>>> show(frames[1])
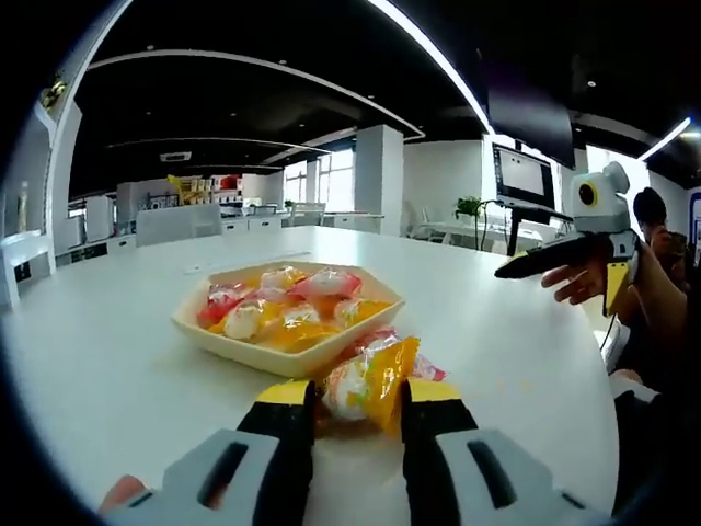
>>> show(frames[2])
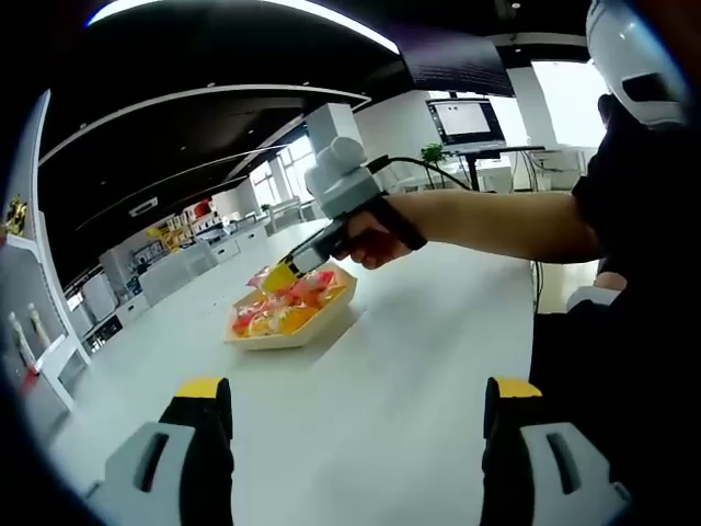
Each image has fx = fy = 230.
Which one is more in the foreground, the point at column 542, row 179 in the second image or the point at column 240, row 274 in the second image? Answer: The point at column 240, row 274 in the second image, I think.
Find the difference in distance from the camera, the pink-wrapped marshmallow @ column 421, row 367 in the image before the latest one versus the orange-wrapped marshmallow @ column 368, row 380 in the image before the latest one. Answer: Close to 3.1cm.
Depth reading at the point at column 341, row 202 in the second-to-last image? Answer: The depth is 519.0cm.
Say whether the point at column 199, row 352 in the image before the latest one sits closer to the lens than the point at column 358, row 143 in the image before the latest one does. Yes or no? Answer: yes
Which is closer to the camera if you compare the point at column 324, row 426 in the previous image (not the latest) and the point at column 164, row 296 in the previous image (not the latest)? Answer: That's the point at column 324, row 426 in the previous image (not the latest).
